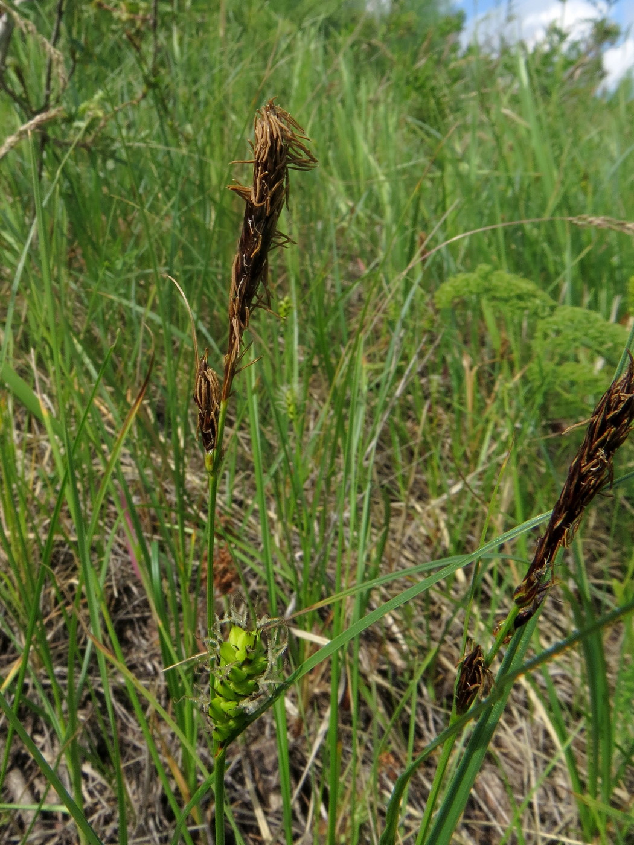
Estimate depth: the surface at (211,427). In centimeters, please. Leave out the unit.
11
how far away is the surface at (607,425) from the camera in this shot
In centimeters, please. Leave out the unit.
10
Find the distance between the surface at (468,684) and the camera. In centimeters, please. Leave out the unit.
11
